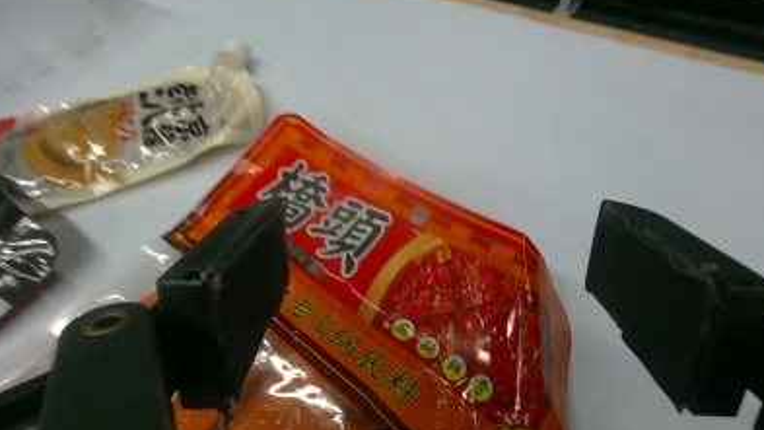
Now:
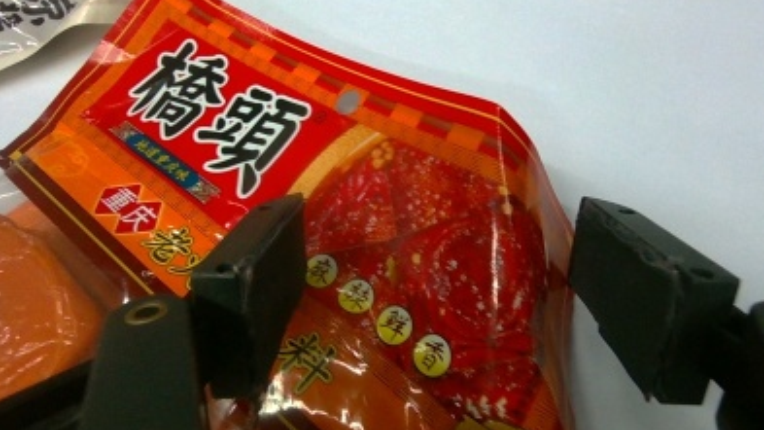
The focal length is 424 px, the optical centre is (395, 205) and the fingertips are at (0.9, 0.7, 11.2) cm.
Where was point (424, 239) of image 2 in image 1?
[474, 313]
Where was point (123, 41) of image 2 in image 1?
[255, 159]
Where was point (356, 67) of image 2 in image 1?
[424, 192]
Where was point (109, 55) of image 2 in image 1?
[245, 168]
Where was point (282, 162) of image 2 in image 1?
[373, 253]
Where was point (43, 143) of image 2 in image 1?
[199, 228]
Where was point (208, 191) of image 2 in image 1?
[321, 271]
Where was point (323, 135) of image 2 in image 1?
[401, 237]
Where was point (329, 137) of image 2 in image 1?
[406, 238]
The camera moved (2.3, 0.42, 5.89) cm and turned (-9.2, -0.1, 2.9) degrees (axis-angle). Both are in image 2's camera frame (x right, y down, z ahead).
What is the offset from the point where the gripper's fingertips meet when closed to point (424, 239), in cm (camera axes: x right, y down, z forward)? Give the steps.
Same point in image 1: (474, 313)
Lens distortion: small
With the camera's turn undone = (474, 313) rotated by (9.2, 0.1, -2.9) degrees = (476, 239)
Shift in x = 476 - 424 = 52 px
Pixels from centre = 476 - 395 = 81 px
Depth = (focal length * move right - pixels from centre * move ahead) / shift = (424 * 2.3 - 81 * 5.89) / 52 = (975.2 - 477.09) / 52 = 498.11 / 52 = 9.6 cm
Right of the camera = (x - centre x) * depth / focal length = (424 - 395) * 9.6 / 424 = 0.7 cm
Down from the camera = (y - centre y) * depth / focal length = (239 - 205) * 9.6 / 424 = 0.8 cm
From the fingertips = (right, down, depth) - fingertips = (0.7, 0.8, 9.6) - (0.9, 0.7, 11.2) = (-0.2, 0.1, -1.6) cm
Would the fingertips close on that exact spot? yes
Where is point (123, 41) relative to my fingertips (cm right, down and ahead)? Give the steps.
Same point in image 1: (255, 159)
Lens distortion: small
With the camera's turn undone = (255, 159) rotated by (9.2, 0.1, -2.9) degrees = (248, 96)
Shift in x = 248 - 123 = 125 px
Pixels from centre = 248 - 395 = -147 px
Depth = (focal length * move right - pixels from centre * move ahead) / shift = (424 * 2.3 - (-147) * 5.89) / 125 = (975.2 - (-865.83)) / 125 = 1841.03 / 125 = 14.7 cm
Right of the camera = (x - centre x) * depth / focal length = (123 - 395) * 14.7 / 424 = -9.4 cm
Down from the camera = (y - centre y) * depth / focal length = (41 - 205) * 14.7 / 424 = -5.7 cm
From the fingertips = (right, down, depth) - fingertips = (-9.4, -5.7, 14.7) - (0.9, 0.7, 11.2) = (-10.3, -6.4, 3.5) cm
Would the fingertips close on that exact spot? no
